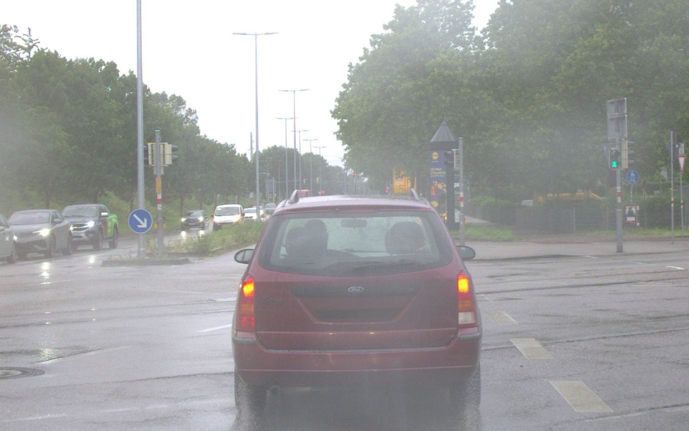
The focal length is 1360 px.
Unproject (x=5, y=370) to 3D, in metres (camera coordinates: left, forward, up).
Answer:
(2.98, 11.96, -1.36)

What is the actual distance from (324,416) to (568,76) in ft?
215

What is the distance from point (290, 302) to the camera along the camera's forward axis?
8185 millimetres

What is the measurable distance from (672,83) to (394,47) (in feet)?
46.0

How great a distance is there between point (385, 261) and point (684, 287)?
13787mm

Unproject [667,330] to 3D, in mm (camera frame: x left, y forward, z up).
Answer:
(-3432, 14489, -1215)

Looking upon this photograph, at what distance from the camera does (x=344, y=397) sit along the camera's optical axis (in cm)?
815

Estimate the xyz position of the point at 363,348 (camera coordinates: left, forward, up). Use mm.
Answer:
(-112, 8173, -794)

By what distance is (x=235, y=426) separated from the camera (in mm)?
8186

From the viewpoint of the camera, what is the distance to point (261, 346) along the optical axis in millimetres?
8238

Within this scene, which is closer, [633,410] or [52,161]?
[633,410]

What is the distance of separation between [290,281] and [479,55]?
208 ft

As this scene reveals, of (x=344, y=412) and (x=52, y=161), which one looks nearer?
(x=344, y=412)

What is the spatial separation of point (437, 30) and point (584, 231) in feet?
42.6

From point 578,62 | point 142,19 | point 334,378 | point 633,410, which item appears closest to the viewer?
point 334,378

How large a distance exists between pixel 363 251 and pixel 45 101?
2566 inches

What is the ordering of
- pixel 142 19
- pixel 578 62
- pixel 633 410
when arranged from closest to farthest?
1. pixel 633 410
2. pixel 142 19
3. pixel 578 62

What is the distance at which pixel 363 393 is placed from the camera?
321 inches

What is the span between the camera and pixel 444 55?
71296mm

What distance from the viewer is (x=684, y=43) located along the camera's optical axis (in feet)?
216

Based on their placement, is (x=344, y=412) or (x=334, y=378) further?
(x=344, y=412)

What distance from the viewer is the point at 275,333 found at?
819 cm

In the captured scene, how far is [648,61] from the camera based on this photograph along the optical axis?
6725 cm
